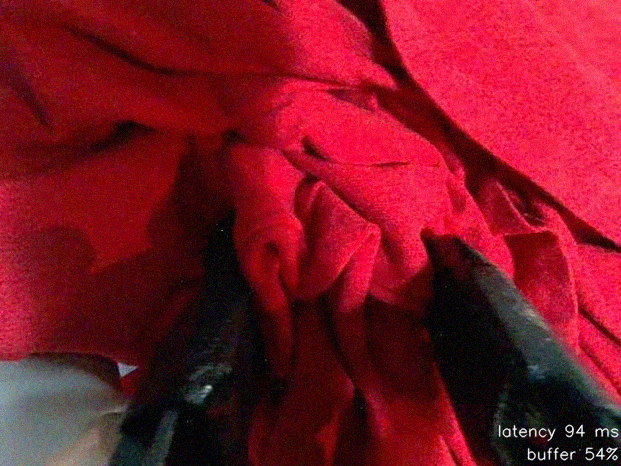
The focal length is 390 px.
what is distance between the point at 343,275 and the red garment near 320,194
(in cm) 1.6
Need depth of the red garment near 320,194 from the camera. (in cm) 7.6
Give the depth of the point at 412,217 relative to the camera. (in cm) 7.9
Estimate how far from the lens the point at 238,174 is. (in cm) 7.4
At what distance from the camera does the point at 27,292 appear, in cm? 8.5
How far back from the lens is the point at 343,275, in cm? 7.4
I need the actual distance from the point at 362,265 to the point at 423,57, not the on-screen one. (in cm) 4.8
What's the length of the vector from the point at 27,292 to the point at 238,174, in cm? 5.5
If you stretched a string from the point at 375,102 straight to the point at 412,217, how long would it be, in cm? 2.7
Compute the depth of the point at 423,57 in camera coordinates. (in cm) 8.6
